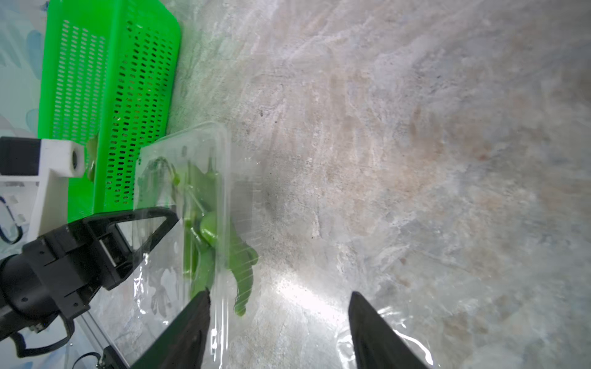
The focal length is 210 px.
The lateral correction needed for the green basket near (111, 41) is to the left.
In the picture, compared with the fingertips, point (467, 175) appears higher.
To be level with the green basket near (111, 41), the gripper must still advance 213 mm.
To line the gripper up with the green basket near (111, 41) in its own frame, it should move 196 mm left and 119 mm up.
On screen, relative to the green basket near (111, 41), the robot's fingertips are lower.
